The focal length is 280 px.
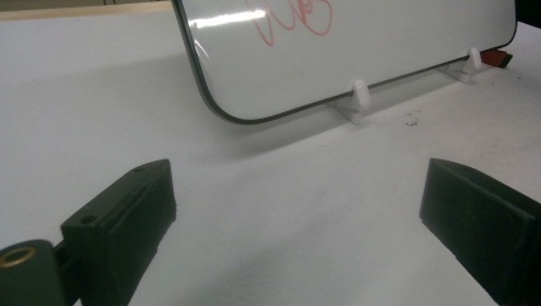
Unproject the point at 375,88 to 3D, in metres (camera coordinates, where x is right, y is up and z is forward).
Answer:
(0.105, 0.065, 0.277)

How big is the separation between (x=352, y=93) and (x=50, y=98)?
241 millimetres

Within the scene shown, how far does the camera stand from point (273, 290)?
13.7cm

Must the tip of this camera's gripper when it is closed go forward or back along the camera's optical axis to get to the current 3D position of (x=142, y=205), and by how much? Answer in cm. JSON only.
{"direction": "back", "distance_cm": 4.1}

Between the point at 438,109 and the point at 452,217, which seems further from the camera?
the point at 438,109

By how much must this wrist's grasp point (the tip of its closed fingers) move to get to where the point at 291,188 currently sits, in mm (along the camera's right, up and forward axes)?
(4, -15, 69)

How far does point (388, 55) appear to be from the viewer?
234 millimetres

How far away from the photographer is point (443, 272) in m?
0.151

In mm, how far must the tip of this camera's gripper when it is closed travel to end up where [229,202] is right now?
70

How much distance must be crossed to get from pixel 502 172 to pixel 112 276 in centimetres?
26.2

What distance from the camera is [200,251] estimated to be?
147 mm

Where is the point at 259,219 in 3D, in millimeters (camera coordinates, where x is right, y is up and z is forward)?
(-7, -39, 163)

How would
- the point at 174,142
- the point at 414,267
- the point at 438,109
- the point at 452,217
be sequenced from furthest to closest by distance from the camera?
the point at 438,109
the point at 174,142
the point at 414,267
the point at 452,217

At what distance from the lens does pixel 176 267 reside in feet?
0.459

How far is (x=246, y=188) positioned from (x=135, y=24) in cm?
27.1

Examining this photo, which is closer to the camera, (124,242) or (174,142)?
(124,242)

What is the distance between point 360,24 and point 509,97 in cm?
20.4

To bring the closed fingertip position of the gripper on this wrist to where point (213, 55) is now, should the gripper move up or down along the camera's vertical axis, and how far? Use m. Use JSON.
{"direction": "up", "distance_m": 0.066}

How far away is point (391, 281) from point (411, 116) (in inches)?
6.28

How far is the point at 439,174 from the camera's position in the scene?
8.4 centimetres

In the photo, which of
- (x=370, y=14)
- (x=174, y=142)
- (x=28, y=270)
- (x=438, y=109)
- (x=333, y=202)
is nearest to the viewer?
(x=28, y=270)

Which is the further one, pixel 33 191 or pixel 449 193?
pixel 33 191

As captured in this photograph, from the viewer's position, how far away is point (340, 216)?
0.171 meters

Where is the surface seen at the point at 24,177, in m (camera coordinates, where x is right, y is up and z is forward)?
(-0.150, -0.015, 0.167)

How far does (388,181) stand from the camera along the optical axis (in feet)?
0.636

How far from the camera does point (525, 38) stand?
0.429 metres
